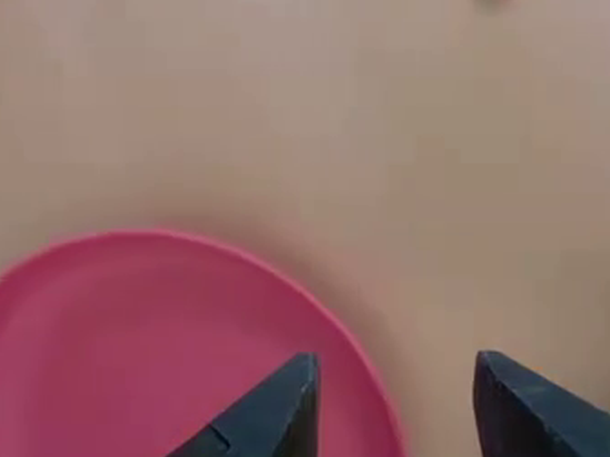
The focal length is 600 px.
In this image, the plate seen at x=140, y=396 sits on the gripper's left.
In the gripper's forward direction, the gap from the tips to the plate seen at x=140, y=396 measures 19.1cm.
